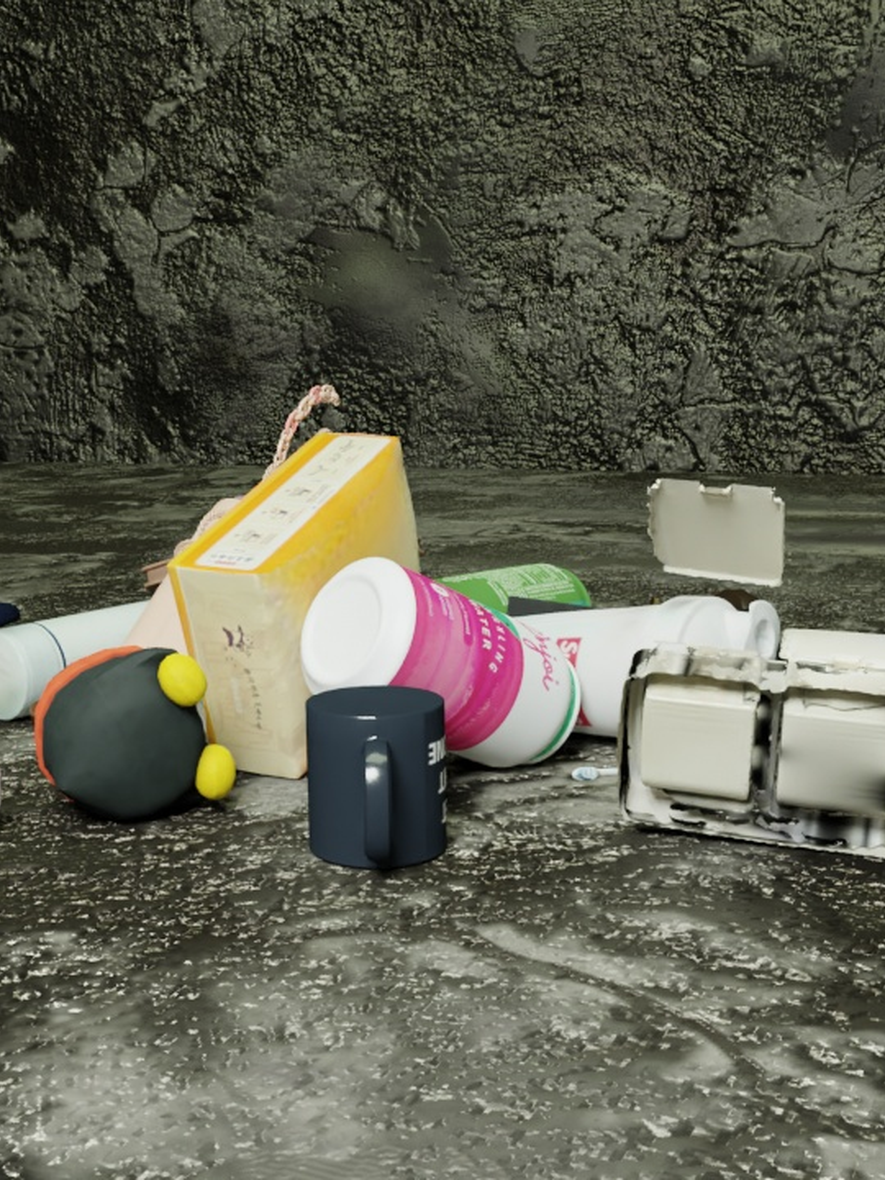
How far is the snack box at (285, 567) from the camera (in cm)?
94.9
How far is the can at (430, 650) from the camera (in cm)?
87.6
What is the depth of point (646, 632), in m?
1.05
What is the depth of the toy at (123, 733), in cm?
85.2
